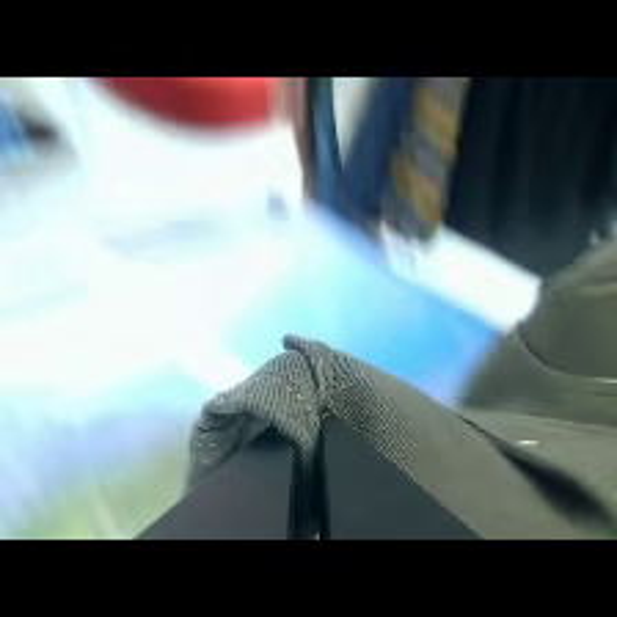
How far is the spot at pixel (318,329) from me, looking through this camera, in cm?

100.3 centimetres

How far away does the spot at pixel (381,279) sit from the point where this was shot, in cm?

113.7 centimetres

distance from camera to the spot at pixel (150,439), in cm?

78.3 centimetres

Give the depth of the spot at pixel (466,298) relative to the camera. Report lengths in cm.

111.7 centimetres

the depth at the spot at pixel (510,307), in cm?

110.9 centimetres

